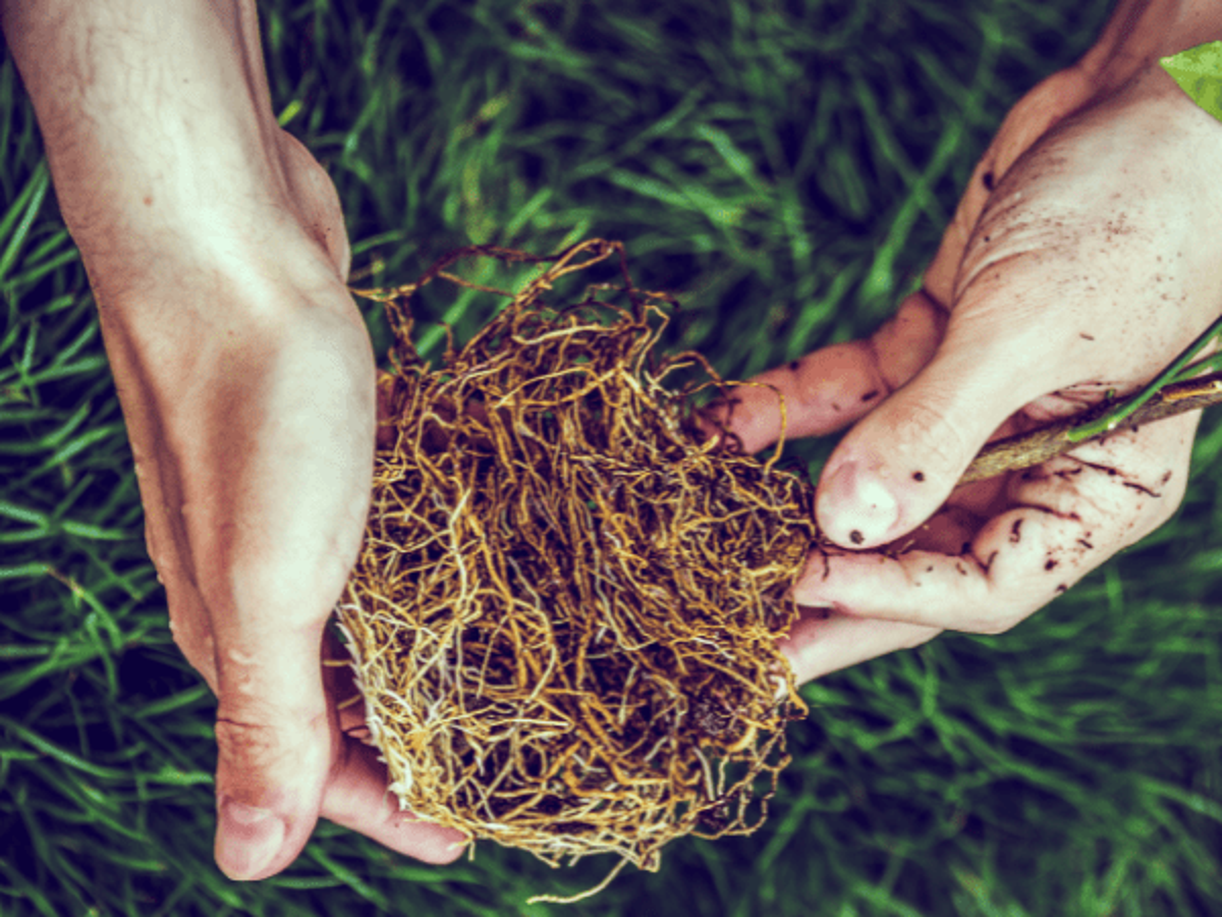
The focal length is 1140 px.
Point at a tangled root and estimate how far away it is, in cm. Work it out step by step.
Location: (571, 583)
Edge pixels: (516, 253), (626, 858)
Apparent span = √((626 − 516)² + (858 − 253)²) = 615 px
True span ≈ 12.5 cm
Depth = focal length × true span ÷ apparent span = 1140 × 12.5 ÷ 615 = 23.2 cm
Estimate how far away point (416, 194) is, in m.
0.301
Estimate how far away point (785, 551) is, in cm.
23.7
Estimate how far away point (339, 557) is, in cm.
19.6
